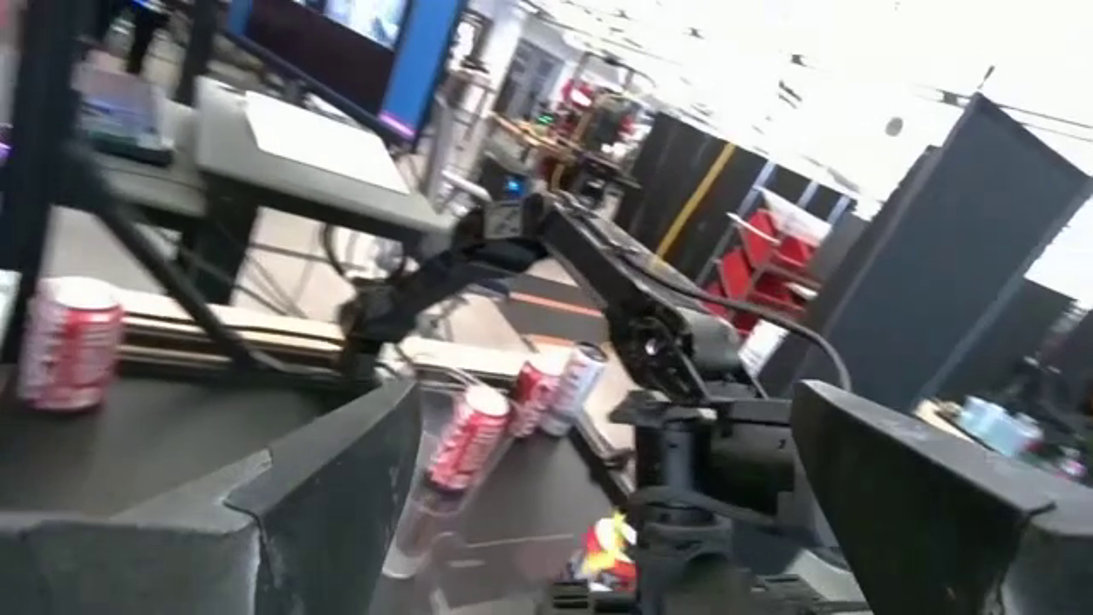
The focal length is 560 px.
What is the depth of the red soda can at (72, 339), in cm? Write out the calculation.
Real size ≈ 13.1 cm
Edge pixels: (59, 410), (84, 277)
Size in the image = √((84 - 59)² + (410 - 277)²) = 135 px
Distance = focal length · real size / size in the image = 560 · 13.1 / 135 = 54.3 cm
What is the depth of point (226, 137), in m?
1.036
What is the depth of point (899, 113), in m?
4.623
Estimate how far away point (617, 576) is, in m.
0.529
